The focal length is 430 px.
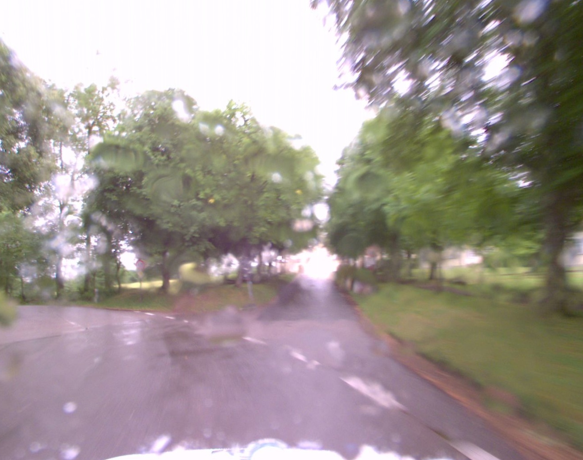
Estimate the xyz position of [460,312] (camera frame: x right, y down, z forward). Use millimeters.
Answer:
(4567, 2293, 12445)

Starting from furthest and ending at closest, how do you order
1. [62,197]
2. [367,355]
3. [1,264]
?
[1,264], [62,197], [367,355]

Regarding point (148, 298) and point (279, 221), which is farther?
point (279, 221)

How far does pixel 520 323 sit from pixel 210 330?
8.64 metres

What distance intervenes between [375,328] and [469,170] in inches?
222

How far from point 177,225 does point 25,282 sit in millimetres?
34022

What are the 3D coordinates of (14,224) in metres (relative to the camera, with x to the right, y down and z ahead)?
(-30.82, -0.71, 45.03)

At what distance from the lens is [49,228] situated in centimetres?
4010

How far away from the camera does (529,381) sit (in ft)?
18.3

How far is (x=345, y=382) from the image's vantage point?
6.59m

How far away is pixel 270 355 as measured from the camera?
30.0ft

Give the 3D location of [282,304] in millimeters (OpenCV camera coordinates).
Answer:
(-728, 4597, 26858)

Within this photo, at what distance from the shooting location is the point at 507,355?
7.06 m

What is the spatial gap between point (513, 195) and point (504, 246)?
6837mm

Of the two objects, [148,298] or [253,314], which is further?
[148,298]

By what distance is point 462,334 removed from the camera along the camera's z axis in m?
9.20

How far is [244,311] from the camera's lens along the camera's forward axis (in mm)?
22176

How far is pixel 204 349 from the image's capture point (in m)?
10.0

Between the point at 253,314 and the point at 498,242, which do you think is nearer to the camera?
the point at 253,314

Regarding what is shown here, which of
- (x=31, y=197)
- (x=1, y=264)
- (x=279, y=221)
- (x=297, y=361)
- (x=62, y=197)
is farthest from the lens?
(x=1, y=264)

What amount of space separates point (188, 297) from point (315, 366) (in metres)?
19.6

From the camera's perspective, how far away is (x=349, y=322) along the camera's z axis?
16962 millimetres

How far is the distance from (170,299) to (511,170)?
19197mm
